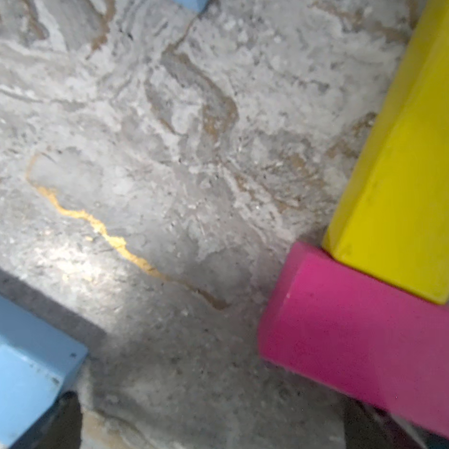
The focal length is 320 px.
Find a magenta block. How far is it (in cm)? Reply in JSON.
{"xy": [394, 350], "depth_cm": 7.8}
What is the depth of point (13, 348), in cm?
8.7
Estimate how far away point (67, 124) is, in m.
0.092
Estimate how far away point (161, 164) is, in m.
0.092
